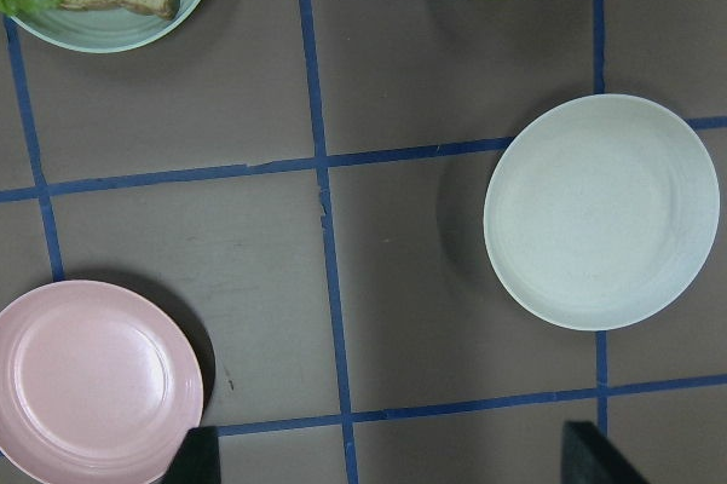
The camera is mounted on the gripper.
**Question:** Would the white plate near column 600, row 213 remain out ahead of the end effector after it moves 18 centimetres forward?
**Answer:** Yes.

**Question:** Vertically, in the tool's frame, how far is it from the tool tip's line to the white plate near column 600, row 213?
**Answer:** 4 centimetres up.

**Question:** Depth estimate for the pink plate near column 90, row 385, please.
**Answer:** 52 centimetres.

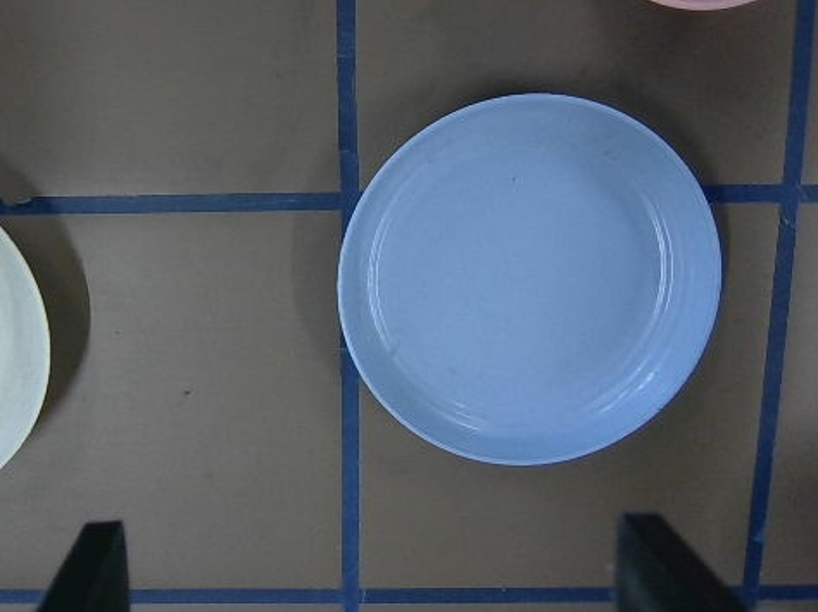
**Question:** Would the blue plate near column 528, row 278 remain out ahead of the end effector after it moves 20 centimetres forward?
**Answer:** Yes.

